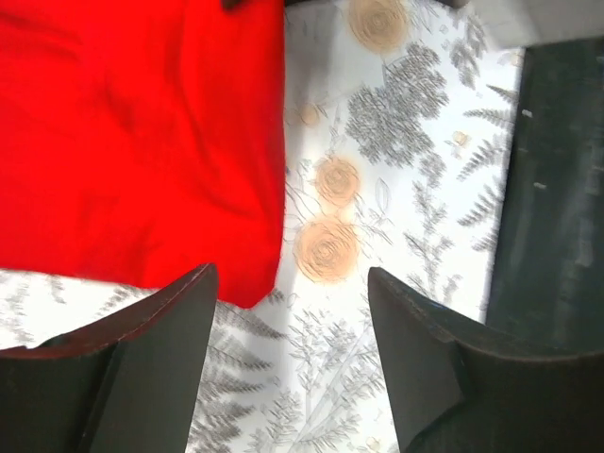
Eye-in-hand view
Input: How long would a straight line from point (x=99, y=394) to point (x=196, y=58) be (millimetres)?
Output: 175 mm
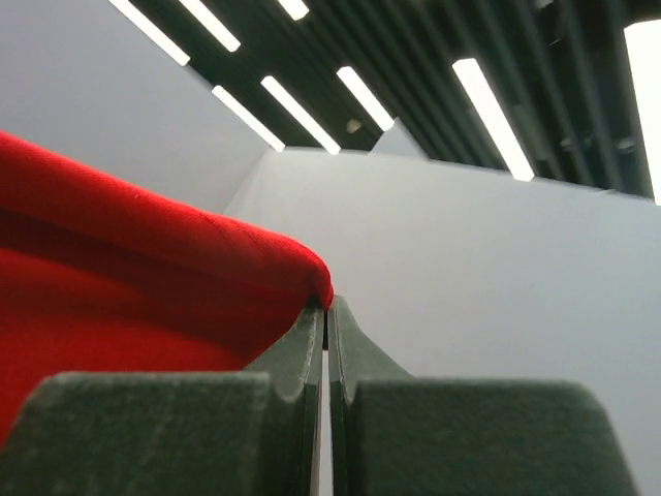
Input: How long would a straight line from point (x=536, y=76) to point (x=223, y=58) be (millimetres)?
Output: 2312 mm
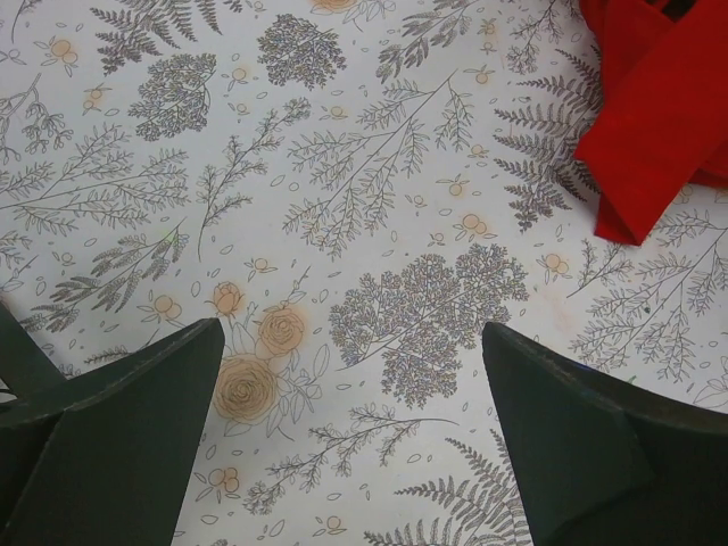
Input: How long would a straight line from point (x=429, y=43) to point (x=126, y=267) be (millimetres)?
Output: 257 mm
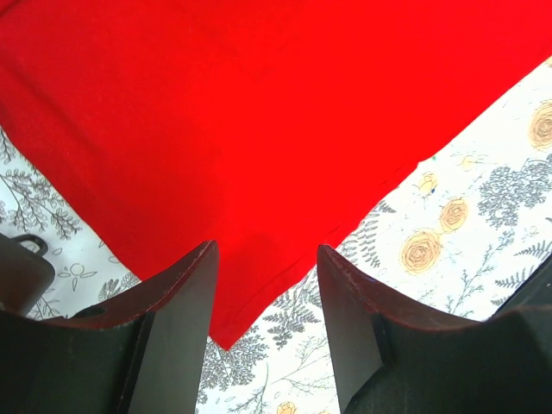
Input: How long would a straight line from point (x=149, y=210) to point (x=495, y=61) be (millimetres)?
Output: 266 mm
